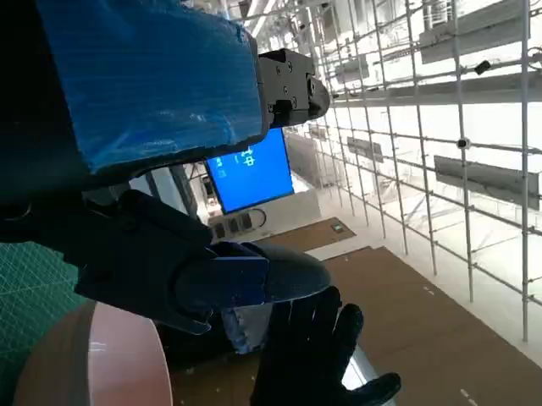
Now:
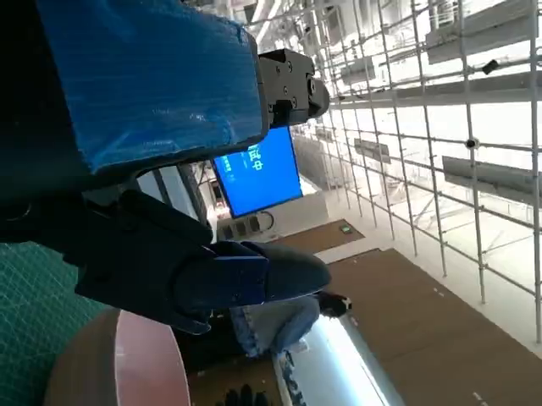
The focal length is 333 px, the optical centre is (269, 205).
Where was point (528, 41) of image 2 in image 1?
[519, 43]
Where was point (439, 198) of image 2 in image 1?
[431, 197]
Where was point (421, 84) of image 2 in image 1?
[414, 83]
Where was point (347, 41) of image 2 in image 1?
[342, 38]
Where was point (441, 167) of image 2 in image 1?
[433, 166]
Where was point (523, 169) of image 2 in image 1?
[513, 169]
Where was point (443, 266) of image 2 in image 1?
[433, 264]
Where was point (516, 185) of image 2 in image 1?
[505, 185]
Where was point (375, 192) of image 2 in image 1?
[367, 190]
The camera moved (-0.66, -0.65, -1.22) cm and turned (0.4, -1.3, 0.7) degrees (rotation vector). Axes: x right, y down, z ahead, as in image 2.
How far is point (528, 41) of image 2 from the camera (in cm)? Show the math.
Match in image 1: (519, 43)
Lens distortion: small
Corrected for the turn = (519, 43) rotated by (-0.4, 1.3, -0.7) degrees = (528, 40)
Disparity in y = 40 − 41 = -1 px, too small to triangulate
Depth ≈ 215.3 cm
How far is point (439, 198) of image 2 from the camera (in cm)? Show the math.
Match in image 1: (431, 197)
Lens distortion: small
Corrected for the turn = (431, 197) rotated by (-0.4, 1.3, -0.7) degrees = (440, 197)
Disparity in x = 440 − 439 = 1 px, too small to triangulate
Depth ≈ 351.9 cm
